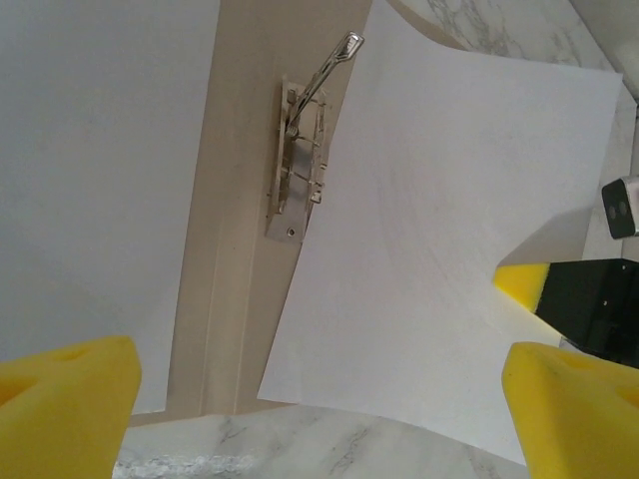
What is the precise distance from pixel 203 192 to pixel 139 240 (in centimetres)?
4.2

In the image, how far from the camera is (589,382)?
2.74 inches

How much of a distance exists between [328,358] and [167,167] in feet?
0.529

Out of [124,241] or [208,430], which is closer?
[124,241]

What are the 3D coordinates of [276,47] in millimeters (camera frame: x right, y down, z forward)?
(-26, -117, 240)

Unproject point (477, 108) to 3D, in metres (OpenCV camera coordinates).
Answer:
(0.154, -0.125, 0.375)

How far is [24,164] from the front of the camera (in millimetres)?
168

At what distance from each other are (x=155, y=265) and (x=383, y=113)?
0.198m

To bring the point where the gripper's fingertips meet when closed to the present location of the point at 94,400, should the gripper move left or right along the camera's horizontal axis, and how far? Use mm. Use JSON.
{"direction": "left", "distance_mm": 46}

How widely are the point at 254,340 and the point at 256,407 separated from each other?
0.135ft

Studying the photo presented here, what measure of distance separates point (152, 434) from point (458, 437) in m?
0.285

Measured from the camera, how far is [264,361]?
23.8cm

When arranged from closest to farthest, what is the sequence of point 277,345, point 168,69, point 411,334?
point 168,69 → point 277,345 → point 411,334

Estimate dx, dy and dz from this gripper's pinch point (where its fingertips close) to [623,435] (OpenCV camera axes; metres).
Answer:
(0.045, 0.000, -0.037)

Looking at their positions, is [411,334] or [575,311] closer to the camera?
[575,311]

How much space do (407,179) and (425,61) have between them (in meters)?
0.104

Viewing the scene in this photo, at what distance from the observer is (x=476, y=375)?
380mm

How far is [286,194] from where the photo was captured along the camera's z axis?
0.243m

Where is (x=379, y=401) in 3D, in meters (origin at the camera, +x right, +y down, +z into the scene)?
(0.048, 0.126, 0.300)

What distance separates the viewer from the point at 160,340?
0.202 metres

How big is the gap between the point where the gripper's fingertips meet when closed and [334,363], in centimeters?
18.6

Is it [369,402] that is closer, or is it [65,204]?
[65,204]

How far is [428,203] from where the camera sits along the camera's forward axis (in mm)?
331

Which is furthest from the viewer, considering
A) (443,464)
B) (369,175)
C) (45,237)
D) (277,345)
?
(443,464)

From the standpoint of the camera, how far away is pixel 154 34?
198mm

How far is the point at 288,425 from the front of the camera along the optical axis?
0.251 meters

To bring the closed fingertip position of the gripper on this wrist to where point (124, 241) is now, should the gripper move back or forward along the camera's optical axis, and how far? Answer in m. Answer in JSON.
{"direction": "forward", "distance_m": 0.096}
